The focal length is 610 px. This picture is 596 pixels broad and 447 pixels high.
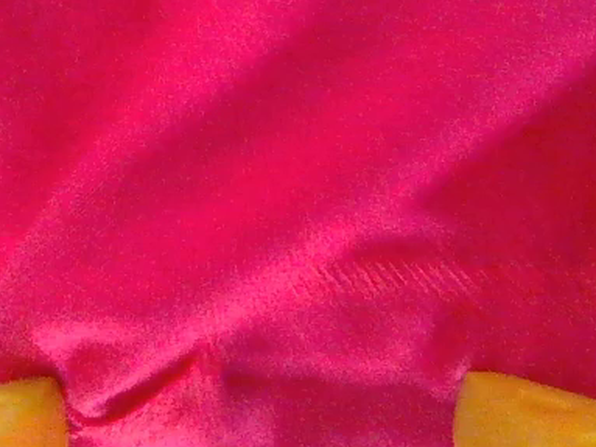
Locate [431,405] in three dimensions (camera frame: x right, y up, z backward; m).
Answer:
(0.023, -0.031, -0.108)

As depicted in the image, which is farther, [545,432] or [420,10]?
[420,10]

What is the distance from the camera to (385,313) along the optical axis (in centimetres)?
10.5

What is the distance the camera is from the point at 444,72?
0.326 feet

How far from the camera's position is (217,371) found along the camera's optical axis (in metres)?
0.107

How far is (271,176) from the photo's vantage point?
0.104 meters

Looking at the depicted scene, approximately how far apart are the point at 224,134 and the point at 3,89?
0.051m

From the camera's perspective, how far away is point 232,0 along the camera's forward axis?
0.344 ft

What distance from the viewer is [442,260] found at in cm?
10.4

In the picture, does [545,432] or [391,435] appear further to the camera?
[391,435]

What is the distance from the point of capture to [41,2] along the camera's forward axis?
120 mm

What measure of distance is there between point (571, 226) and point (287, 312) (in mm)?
49

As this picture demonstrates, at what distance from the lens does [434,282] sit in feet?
0.342

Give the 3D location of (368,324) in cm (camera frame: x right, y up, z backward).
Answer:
(1.2, -1.7, -10.6)

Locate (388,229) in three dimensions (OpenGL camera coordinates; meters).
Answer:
(0.015, -0.001, -0.102)

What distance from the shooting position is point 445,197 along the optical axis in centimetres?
10.2

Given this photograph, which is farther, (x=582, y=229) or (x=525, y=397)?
(x=582, y=229)

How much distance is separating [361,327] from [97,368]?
0.146ft

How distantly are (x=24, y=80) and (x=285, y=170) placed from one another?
6.0 cm

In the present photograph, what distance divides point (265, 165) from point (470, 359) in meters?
0.047

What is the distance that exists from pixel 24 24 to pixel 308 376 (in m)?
0.090
